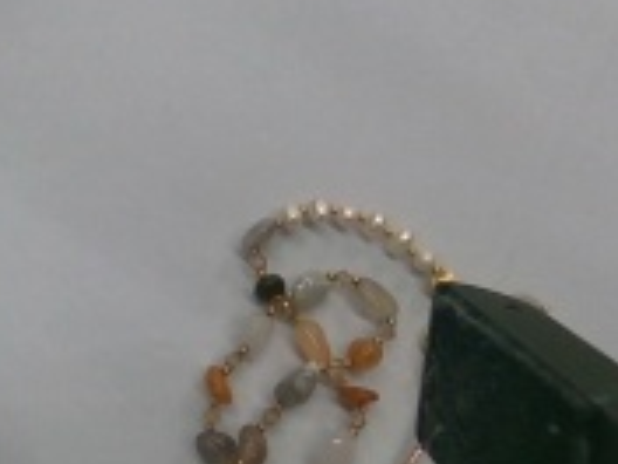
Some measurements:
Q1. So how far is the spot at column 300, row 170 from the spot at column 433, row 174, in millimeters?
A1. about 32 mm

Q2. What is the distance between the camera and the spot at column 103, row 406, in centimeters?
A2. about 16.6 cm

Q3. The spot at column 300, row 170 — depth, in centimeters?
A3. about 19.2 cm

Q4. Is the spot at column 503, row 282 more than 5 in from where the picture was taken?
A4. yes

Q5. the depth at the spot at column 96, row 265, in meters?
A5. about 0.176 m

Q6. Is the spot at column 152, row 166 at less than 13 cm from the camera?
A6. no

